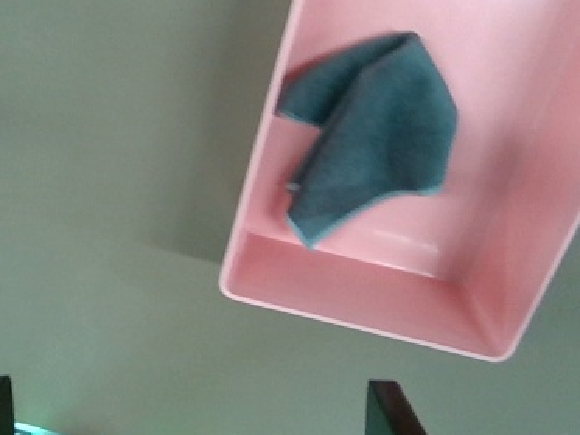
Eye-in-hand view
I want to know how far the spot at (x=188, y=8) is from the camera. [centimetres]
47.6 centimetres
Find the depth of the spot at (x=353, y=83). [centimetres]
49.0 centimetres
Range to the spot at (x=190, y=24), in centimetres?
48.1 centimetres
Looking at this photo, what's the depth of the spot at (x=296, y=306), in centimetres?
48.6 centimetres
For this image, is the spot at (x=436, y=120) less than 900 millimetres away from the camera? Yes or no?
yes
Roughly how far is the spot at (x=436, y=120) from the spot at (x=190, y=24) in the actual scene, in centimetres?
21.6 centimetres
